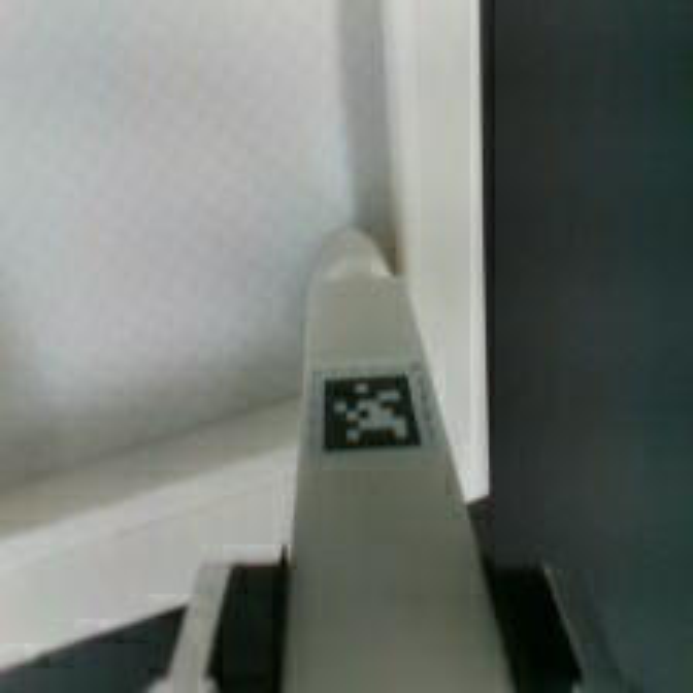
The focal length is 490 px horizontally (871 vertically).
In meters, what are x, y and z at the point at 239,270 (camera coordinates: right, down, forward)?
(-0.042, -0.015, 0.183)

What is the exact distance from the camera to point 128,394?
18.6cm

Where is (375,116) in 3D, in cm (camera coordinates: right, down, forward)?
(0.9, -4.6, 17.8)

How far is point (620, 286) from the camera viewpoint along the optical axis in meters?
0.207

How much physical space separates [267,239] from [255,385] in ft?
0.107

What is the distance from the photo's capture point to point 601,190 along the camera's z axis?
19.8cm

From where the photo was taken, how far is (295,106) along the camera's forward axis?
0.574 ft

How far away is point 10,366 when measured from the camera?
0.180 metres

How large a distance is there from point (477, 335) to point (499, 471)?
59 mm

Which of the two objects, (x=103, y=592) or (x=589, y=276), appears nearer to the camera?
(x=103, y=592)

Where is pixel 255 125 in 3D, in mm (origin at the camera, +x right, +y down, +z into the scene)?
(-34, -43, 174)

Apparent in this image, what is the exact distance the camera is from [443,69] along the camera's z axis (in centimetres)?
15.4

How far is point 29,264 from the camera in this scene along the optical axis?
0.572ft

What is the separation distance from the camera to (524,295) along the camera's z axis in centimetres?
20.2

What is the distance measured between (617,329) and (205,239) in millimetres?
171

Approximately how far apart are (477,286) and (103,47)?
0.442 ft

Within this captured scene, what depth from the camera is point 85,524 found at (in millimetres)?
166

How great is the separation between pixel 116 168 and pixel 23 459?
0.245ft

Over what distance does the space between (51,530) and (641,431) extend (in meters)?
0.240

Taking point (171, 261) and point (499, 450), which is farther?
point (499, 450)

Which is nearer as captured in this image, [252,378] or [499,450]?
[252,378]
